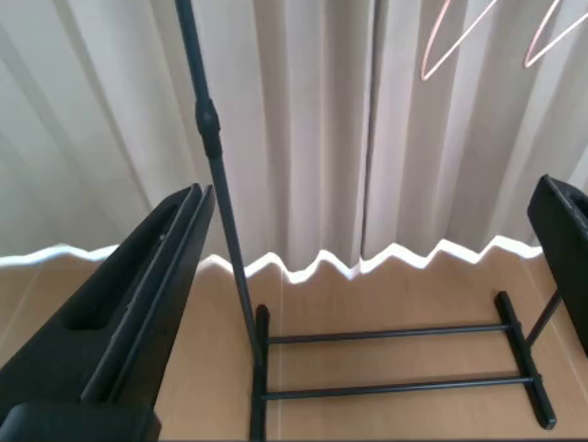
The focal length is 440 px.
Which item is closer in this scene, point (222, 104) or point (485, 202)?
point (222, 104)

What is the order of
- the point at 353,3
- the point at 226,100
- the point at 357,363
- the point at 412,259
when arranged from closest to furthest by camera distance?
1. the point at 353,3
2. the point at 226,100
3. the point at 357,363
4. the point at 412,259

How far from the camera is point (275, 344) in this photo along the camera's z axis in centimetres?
129.9

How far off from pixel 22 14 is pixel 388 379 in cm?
120.7

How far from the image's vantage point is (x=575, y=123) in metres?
1.096

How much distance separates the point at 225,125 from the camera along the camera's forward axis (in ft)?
3.553

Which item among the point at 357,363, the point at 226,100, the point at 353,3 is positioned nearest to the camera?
the point at 353,3

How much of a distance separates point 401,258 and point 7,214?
4.028ft

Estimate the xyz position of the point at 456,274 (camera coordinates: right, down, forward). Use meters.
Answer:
(0.548, 0.179, 1.424)

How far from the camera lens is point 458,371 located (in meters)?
1.199

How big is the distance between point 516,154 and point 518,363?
59.2 cm

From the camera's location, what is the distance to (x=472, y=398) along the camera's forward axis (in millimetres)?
1143

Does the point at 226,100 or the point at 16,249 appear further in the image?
the point at 16,249

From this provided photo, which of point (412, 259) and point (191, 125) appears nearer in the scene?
point (191, 125)

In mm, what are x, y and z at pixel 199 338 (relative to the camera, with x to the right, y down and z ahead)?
(-273, 349, 1334)

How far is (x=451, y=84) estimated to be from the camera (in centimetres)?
98.9

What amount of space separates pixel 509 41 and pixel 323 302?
893 mm

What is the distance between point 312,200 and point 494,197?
54.1 centimetres

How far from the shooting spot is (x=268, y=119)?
107.6cm

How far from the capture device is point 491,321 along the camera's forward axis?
4.246ft

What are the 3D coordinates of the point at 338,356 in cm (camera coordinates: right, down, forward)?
(13.1, 38.9, 125.8)

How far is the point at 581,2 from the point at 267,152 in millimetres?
786

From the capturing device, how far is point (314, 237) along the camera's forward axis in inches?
54.91
